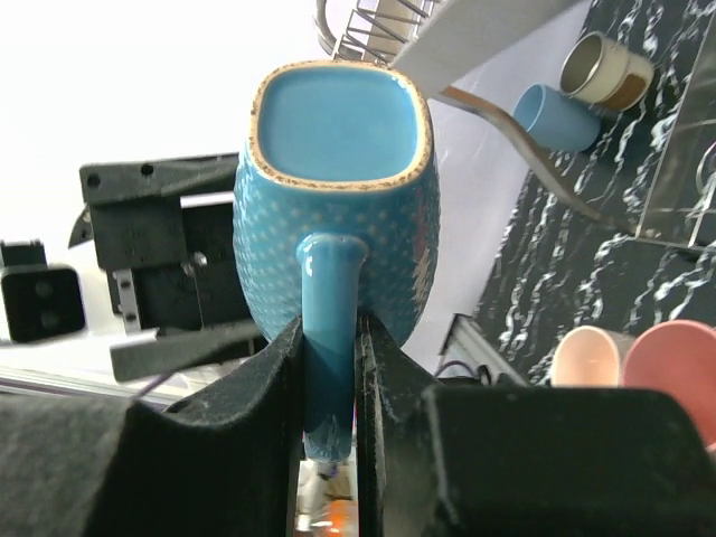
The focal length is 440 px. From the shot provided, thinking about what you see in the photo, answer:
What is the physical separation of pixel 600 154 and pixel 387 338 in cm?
60.6

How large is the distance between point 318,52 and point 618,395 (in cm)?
75.9

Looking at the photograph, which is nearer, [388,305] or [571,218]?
[388,305]

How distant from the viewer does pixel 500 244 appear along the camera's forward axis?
0.798m

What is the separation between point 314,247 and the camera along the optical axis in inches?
4.60

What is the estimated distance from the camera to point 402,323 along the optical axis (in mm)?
158

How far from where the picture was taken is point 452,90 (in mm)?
351

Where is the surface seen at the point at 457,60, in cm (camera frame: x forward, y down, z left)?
(18.2, -8.8, -4.1)

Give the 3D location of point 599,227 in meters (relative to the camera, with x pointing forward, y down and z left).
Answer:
(0.568, -0.058, -0.312)

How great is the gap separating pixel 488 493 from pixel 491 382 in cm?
71.3

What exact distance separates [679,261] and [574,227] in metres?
0.178

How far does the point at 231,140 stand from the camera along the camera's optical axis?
712mm

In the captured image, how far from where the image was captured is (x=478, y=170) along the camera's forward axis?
0.796m

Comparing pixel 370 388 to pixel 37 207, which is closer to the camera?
pixel 370 388

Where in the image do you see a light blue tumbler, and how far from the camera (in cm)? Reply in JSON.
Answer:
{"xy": [554, 115], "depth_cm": 57.8}

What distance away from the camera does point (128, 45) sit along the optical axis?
0.654 meters

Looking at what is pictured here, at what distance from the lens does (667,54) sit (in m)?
0.527

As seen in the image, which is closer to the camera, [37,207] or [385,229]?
[385,229]

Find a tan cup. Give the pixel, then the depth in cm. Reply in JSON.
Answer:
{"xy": [604, 67], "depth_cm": 52.1}
